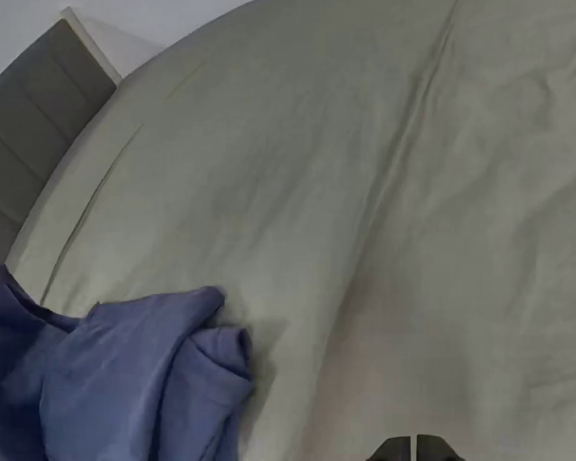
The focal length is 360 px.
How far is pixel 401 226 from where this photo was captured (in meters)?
0.206

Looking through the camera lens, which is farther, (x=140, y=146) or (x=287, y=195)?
(x=140, y=146)

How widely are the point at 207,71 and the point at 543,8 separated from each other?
521 millimetres

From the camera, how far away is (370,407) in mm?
153

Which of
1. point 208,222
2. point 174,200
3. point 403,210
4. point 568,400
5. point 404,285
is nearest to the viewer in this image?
point 568,400

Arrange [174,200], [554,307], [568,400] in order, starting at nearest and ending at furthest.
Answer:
[568,400]
[554,307]
[174,200]

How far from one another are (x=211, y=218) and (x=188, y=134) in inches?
7.61

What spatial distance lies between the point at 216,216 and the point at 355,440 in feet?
0.699

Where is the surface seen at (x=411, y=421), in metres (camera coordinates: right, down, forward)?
(0.053, 0.088, 0.139)

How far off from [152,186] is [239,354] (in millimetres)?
284

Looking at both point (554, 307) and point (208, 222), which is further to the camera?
point (208, 222)

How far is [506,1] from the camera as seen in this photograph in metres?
0.350

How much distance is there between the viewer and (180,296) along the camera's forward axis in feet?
0.825

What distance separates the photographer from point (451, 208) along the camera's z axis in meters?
0.196

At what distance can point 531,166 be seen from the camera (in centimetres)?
18.7

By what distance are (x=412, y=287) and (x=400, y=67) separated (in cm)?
24.3

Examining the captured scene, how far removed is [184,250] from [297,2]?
24.69 inches

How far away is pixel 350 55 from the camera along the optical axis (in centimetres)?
38.5

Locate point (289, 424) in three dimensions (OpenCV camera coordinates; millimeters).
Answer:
(-4, 99, 169)

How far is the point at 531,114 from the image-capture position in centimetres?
21.3

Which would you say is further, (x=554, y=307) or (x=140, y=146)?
(x=140, y=146)

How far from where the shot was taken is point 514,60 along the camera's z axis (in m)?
0.261

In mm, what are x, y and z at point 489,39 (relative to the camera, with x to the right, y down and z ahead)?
(186, -210, 299)
